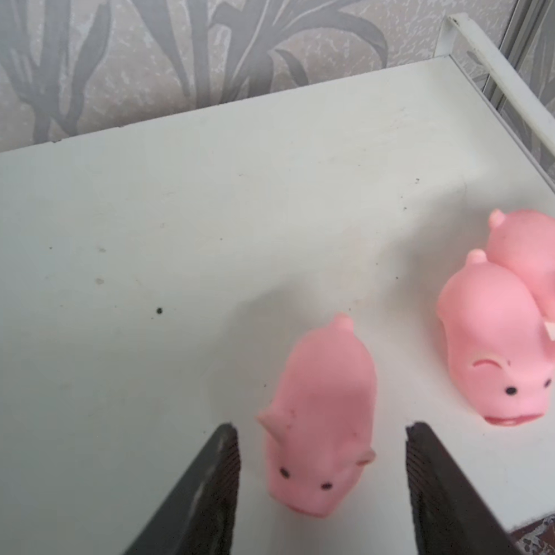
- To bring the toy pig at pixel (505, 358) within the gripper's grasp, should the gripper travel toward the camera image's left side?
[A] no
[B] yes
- [A] no
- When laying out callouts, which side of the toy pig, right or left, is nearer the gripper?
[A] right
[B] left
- [B] left
